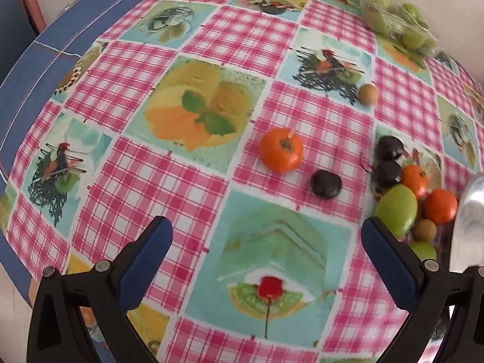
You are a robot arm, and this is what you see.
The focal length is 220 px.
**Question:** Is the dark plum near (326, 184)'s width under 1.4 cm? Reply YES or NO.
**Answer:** NO

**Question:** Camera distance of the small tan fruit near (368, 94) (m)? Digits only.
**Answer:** 0.228

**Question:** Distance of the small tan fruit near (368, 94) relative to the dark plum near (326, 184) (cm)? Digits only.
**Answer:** 12.6

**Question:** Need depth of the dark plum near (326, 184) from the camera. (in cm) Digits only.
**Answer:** 17.7

